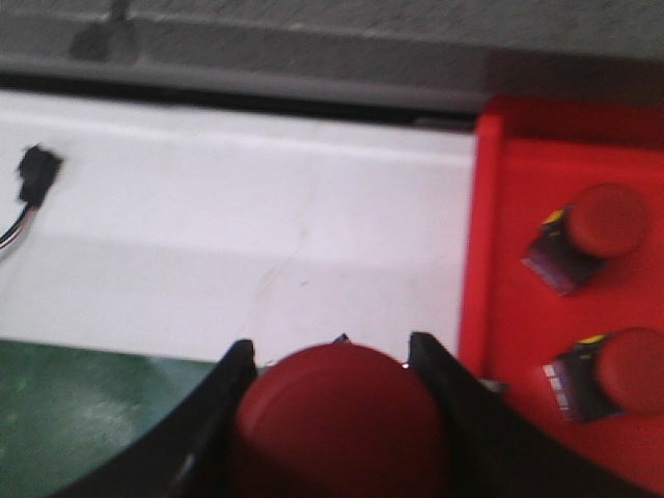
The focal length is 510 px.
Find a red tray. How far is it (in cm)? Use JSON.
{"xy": [543, 150], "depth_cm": 34.3}
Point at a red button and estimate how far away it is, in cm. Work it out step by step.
Location: (607, 223)
Edge pixels: (598, 185), (616, 255)
Size in the image = √((616 - 598)² + (255 - 185)²) = 72 px
Real size ≈ 3.5 cm
Depth = focal length · real size / size in the image = 510 · 3.5 / 72 = 24.8 cm
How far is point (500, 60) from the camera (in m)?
0.273
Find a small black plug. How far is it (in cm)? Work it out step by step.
Location: (39, 165)
Edge pixels: (22, 199), (47, 152)
Size in the image = √((47 - 22)² + (199 - 152)²) = 53 px
Real size ≈ 3.6 cm
Depth = focal length · real size / size in the image = 510 · 3.6 / 53 = 34.6 cm
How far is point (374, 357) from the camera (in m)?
0.090
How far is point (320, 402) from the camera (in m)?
0.082
